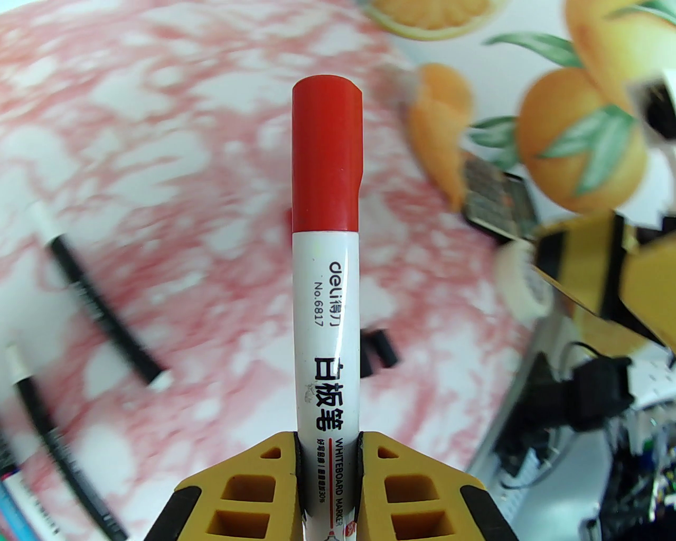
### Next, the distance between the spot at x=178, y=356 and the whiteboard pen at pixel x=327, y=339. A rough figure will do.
Somewhere around 0.16 meters.

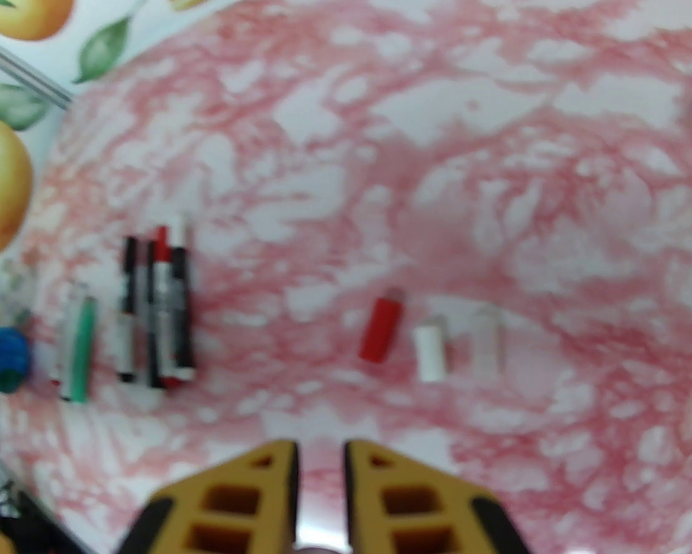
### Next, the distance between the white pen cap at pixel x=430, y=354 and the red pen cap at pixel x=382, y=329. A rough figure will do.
Somewhere around 0.03 meters.

